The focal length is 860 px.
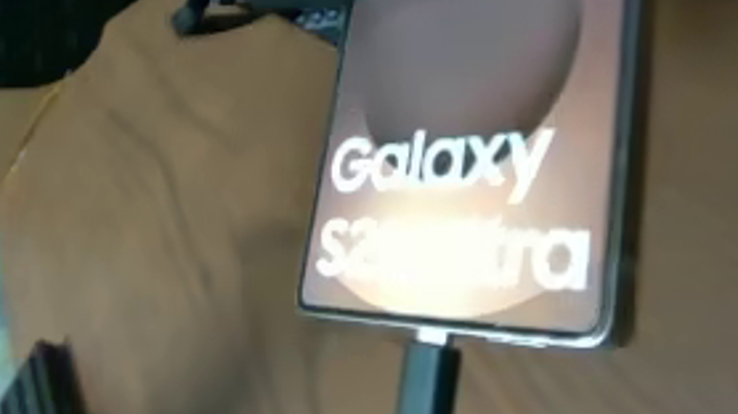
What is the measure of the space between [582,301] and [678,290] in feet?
0.527

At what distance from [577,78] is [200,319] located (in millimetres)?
388

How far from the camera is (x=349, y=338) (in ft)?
1.319

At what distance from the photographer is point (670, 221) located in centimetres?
29.8

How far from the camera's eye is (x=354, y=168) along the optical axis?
188 millimetres

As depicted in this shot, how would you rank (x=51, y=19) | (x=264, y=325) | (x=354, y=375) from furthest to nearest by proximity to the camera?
1. (x=264, y=325)
2. (x=354, y=375)
3. (x=51, y=19)

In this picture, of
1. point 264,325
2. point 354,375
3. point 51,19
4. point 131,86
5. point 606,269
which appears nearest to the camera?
point 606,269

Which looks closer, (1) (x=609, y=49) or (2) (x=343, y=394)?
(1) (x=609, y=49)

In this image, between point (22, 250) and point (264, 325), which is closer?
point (264, 325)

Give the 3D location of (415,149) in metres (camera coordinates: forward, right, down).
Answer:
(0.177, 0.009, -0.012)

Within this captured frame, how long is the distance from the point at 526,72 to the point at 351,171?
1.85 inches

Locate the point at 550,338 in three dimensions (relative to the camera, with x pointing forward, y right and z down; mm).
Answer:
(145, 29, 21)

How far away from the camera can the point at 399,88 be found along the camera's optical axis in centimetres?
18.5

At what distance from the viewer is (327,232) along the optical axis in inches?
7.46

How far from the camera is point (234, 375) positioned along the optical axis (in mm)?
460

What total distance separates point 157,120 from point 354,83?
0.501 meters

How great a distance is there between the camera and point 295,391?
41.7cm

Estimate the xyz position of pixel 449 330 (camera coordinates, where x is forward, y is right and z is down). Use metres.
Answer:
(0.160, 0.014, 0.022)

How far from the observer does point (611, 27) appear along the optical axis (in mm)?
150

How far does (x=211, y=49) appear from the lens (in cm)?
64.4

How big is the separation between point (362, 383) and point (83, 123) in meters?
0.517

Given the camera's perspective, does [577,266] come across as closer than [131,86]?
Yes

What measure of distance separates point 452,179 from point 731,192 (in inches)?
6.11
